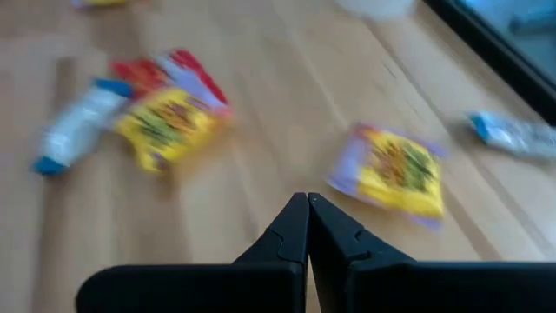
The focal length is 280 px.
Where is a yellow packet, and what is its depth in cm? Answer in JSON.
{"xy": [399, 170], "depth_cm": 19.4}
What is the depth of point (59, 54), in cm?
25.5
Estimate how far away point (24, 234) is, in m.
0.172
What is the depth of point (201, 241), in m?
0.178
